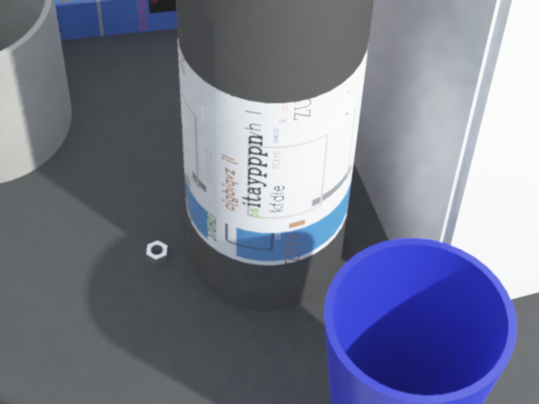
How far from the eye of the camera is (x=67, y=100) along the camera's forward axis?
0.64 metres

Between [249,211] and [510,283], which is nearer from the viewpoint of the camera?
[249,211]

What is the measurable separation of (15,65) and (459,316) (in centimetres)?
23.6

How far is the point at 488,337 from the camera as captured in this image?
48.0 centimetres

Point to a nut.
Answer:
(157, 247)

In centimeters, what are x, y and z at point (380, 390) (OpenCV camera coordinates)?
(4.0, 6.8, 43.9)

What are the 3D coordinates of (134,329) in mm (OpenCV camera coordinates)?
(-64, 60, 577)

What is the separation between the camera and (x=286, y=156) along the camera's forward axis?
491 millimetres

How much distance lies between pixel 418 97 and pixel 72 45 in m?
0.24

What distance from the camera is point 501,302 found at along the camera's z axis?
46.5cm

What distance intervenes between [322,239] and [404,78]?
0.08 metres

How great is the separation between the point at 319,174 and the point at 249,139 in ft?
0.14

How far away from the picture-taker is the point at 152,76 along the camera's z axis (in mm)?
674

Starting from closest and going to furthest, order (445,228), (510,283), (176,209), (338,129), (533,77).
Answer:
(533,77), (338,129), (445,228), (510,283), (176,209)

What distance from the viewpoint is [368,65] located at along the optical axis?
0.58 meters

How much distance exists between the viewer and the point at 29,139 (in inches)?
24.18

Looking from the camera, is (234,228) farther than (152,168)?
No

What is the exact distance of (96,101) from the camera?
2.171ft
